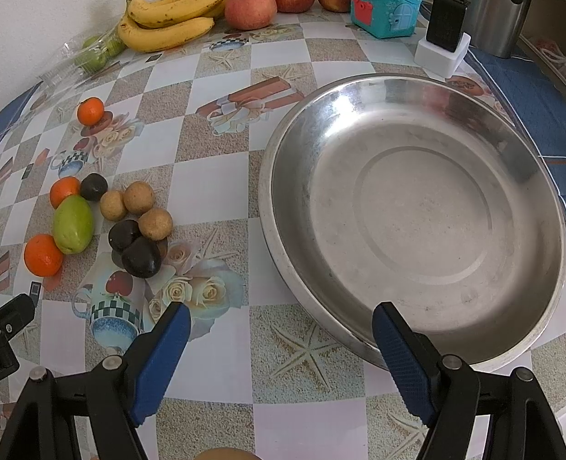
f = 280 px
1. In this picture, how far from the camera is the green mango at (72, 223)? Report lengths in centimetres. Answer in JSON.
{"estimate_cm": 18}
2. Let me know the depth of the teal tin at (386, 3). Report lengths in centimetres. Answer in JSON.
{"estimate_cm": 24}
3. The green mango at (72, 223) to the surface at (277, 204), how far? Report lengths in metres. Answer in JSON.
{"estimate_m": 0.16}
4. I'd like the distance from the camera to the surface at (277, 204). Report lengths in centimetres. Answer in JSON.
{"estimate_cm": 17}
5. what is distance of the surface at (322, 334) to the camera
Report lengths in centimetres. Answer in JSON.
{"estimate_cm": 16}
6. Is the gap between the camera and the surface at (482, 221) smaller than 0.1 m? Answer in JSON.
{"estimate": false}
